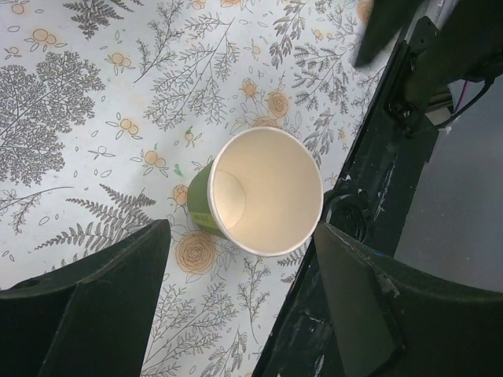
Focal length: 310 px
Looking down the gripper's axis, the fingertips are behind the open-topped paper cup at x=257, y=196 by 10.5 centimetres.
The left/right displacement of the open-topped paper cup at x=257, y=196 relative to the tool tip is 1.2 centimetres to the right.
